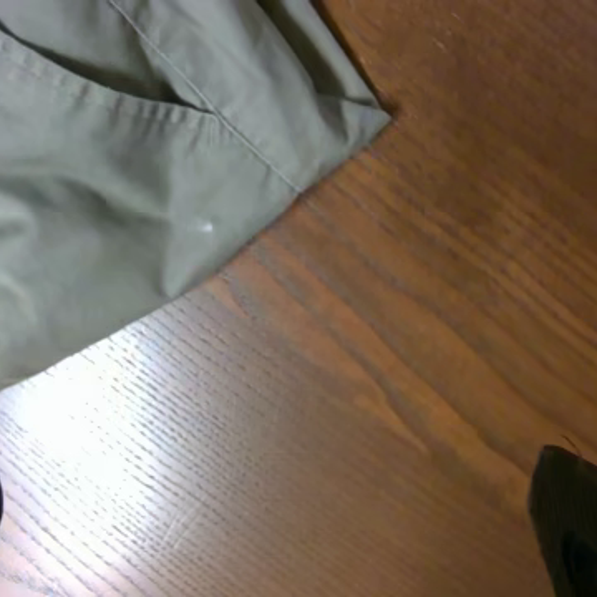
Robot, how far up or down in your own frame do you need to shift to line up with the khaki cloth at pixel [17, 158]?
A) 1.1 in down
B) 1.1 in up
B
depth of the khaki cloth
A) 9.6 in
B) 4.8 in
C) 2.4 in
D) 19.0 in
A
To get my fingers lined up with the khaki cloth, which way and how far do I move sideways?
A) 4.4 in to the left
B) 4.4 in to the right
A
